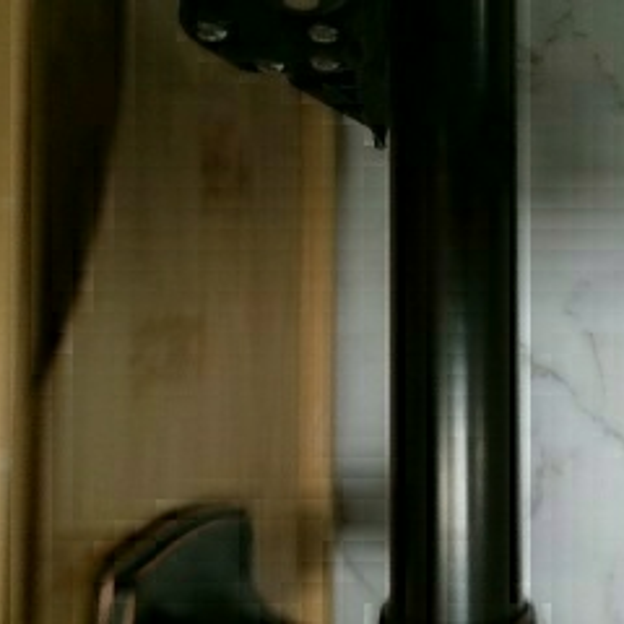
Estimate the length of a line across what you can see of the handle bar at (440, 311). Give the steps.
Physical span ≈ 1.9 cm
Opposite edges: (393, 311), (516, 311)
Apparent span = 516 - 393 = 123 px
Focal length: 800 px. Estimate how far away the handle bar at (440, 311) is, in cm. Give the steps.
Depth = focal length · physical span / apparent span = 800 · 1.9 / 123 = 12.4 cm
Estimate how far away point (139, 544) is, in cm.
12.6
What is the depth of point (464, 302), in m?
0.123
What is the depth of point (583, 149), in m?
0.212
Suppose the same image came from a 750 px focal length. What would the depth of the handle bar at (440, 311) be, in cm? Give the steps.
Depth = focal length · physical span / apparent span = 750 · 1.9 / 123 = 11.6 cm
